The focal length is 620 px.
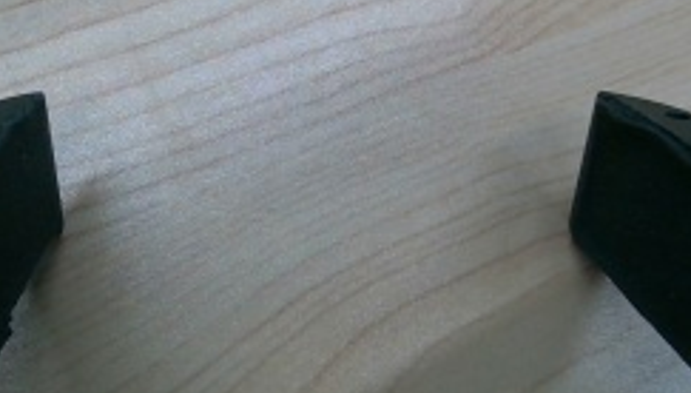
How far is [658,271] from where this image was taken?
8.3 cm

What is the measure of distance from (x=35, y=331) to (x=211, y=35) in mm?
59

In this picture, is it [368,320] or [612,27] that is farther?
[612,27]

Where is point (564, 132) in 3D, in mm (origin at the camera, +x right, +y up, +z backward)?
(38, 12, -113)

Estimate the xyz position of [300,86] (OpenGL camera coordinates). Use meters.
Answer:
(-0.008, 0.020, -0.110)

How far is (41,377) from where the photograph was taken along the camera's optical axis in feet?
0.297

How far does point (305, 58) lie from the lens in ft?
0.368

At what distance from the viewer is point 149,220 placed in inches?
3.92

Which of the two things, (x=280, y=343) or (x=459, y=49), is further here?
(x=459, y=49)

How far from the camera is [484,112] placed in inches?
4.45

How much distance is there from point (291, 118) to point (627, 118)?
52mm

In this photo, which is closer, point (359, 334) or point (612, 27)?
point (359, 334)

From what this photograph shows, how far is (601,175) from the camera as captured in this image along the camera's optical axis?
9.1 centimetres

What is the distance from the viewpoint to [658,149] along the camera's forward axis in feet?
0.262

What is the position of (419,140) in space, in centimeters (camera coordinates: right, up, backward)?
(1.3, 1.0, -11.0)

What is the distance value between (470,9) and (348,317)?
0.207 feet

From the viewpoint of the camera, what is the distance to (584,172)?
9.5 cm

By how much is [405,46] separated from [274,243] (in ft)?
0.146

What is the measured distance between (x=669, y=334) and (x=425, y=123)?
49 mm

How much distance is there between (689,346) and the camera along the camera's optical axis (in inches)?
3.11
